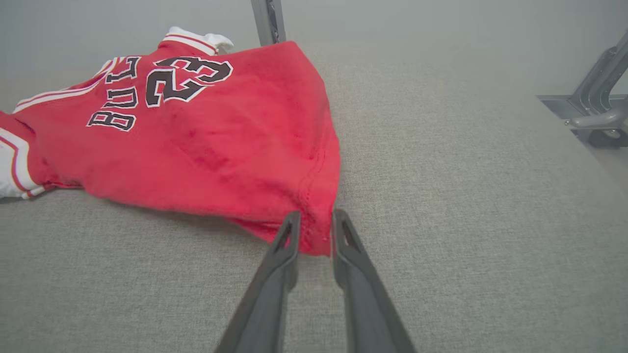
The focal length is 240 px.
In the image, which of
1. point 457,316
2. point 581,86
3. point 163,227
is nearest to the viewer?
point 457,316

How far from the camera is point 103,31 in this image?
1.971ft

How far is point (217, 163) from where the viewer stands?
0.533 ft

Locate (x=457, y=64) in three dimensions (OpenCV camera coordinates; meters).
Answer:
(0.189, -0.149, 0.313)

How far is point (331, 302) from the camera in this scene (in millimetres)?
142

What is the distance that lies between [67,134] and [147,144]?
8.4 centimetres

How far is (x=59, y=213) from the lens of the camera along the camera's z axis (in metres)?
0.19

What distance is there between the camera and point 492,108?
0.24 metres

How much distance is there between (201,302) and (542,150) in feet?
0.93

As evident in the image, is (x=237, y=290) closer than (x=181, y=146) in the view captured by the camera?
Yes

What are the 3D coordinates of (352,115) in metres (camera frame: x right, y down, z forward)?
(0.039, -0.061, 0.238)

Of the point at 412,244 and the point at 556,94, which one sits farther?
the point at 556,94

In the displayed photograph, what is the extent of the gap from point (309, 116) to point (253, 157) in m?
0.05

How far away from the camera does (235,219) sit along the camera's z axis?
0.15 meters

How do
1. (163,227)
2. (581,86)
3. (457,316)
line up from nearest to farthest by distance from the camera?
1. (457,316)
2. (163,227)
3. (581,86)

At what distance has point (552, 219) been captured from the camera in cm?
15.8

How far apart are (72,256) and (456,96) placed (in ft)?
1.20

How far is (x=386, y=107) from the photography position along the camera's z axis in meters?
0.24

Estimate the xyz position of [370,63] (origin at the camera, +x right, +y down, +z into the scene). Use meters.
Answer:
(0.076, -0.151, 0.318)

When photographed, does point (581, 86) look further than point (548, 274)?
Yes

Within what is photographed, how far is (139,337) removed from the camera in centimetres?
13.8

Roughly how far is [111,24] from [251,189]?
2.500 ft

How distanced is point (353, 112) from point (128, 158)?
19.4 centimetres
